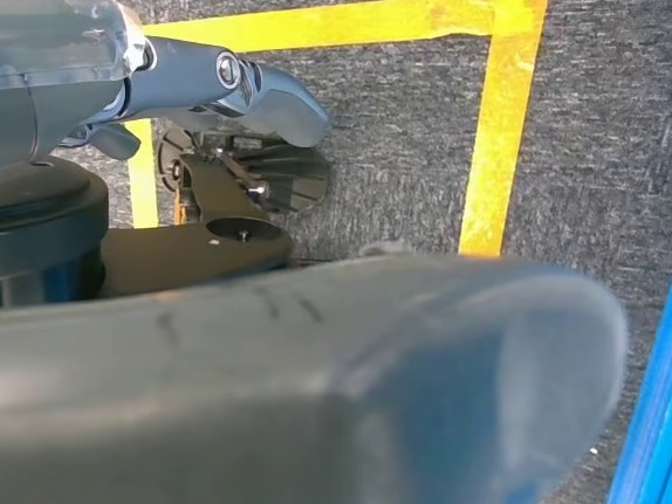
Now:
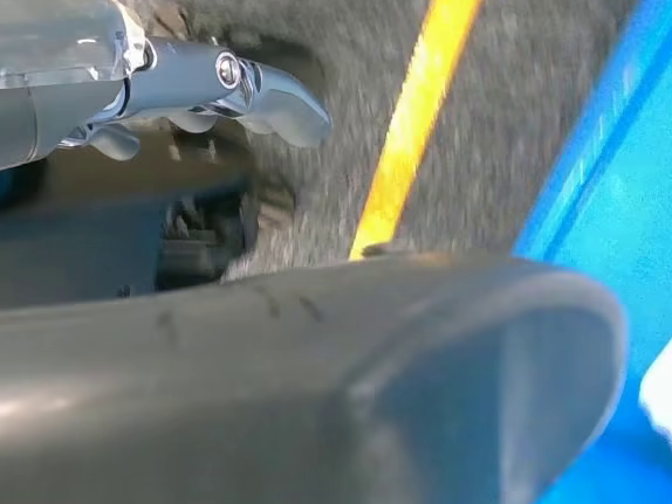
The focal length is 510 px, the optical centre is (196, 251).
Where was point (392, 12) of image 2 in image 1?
[448, 79]
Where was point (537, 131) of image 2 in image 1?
[642, 168]
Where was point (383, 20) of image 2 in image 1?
[440, 89]
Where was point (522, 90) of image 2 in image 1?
[611, 129]
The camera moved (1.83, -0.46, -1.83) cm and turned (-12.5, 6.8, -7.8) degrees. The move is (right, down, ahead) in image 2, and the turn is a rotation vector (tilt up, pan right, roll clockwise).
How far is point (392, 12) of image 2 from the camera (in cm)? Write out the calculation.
In image 1: (448, 79)
Lens distortion: small
Without the rotation = (448, 79) rotated by (12.5, -6.8, 7.8) degrees = (425, -8)
Shift in x = 425 − 392 = 33 px
Pixels from centre = 425 − 196 = 229 px
Depth = (focal length × move right − pixels from centre × move ahead) / shift = (510 × 1.83 − 229 × (-1.83)) / 33 = (933.3 − (-419.07)) / 33 = 1352.37 / 33 = 41.0 cm
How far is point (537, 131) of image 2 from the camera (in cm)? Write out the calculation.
In image 1: (642, 168)
Lens distortion: too large to triangulate
Estimated depth ≈ 40.9 cm
